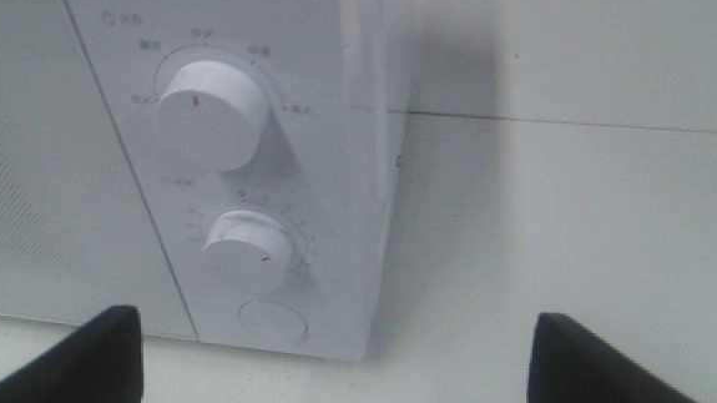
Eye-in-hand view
Input: If this photo were cut into a left photo and a right photo, which one, right or left, would the round button at [213, 110] mostly be missing from?
Output: Right.
Input: If the image were mirrored left to right before planning, on which side, right or left, would the round button at [213, 110] appear?
Output: Right.
